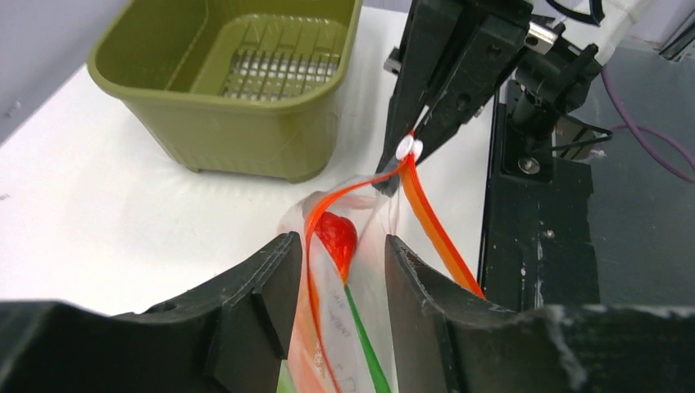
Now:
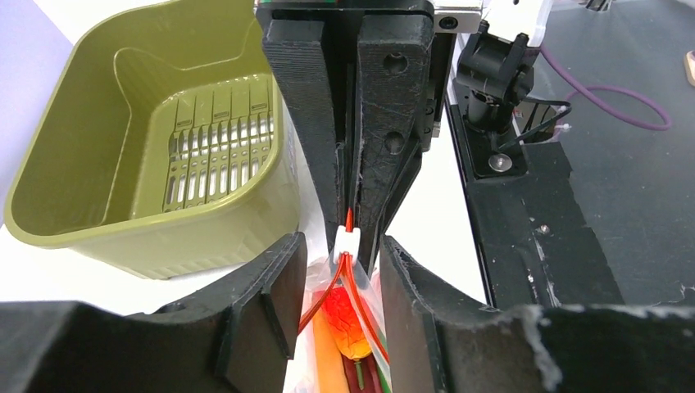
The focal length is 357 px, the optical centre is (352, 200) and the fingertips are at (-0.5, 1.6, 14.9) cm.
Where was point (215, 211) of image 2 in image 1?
[271, 110]
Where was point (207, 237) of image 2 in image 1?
[252, 137]
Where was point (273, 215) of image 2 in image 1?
[313, 140]
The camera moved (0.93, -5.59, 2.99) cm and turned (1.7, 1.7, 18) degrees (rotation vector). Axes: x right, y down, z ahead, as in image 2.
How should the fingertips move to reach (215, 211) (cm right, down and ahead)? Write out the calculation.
Same point in image 1: (271, 110)
Lens distortion: small
Without the rotation = (271, 110) rotated by (-1.7, -1.7, -18) degrees = (238, 151)
Parallax in y = 151 − 211 = -60 px
Pixels from centre = 151 − 200 = -49 px
Depth = (focal length × move down − pixels from centre × move ahead) ÷ parallax = (357 × (-5.59) − (-49) × 2.99) ÷ (-60) = (-1995.63 − (-146.51)) ÷ (-60) = -1849.12 ÷ (-60) = 30.8 cm
Right of the camera = (x − centre x) × depth ÷ focal length = (215 − 352) × 30.8 ÷ 357 = -11.8 cm
Down from the camera = (y − centre y) × depth ÷ focal length = (211 − 200) × 30.8 ÷ 357 = 0.9 cm
Offset = (right, down, depth) − fingertips = (-11.8, 0.9, 30.8) − (-0.5, 1.6, 14.9) = (-11.3, -0.7, 15.9) cm
Between the fingers? no
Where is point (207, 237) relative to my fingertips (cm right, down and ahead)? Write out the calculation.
Same point in image 1: (252, 137)
Lens distortion: small
Without the rotation = (252, 137) rotated by (-1.7, -1.7, -18) degrees = (228, 183)
Parallax in y = 183 − 237 = -54 px
Pixels from centre = 183 − 200 = -17 px
Depth = (focal length × move down − pixels from centre × move ahead) ÷ parallax = (357 × (-5.59) − (-17) × 2.99) ÷ (-54) = (-1995.63 − (-50.83)) ÷ (-54) = -1944.8 ÷ (-54) = 36.0 cm
Right of the camera = (x − centre x) × depth ÷ focal length = (207 − 352) × 36.0 ÷ 357 = -14.6 cm
Down from the camera = (y − centre y) × depth ÷ focal length = (237 − 200) × 36.0 ÷ 357 = 3.7 cm
Offset = (right, down, depth) − fingertips = (-14.6, 3.7, 36.0) − (-0.5, 1.6, 14.9) = (-14.1, 2.1, 21.1) cm
Between the fingers? no
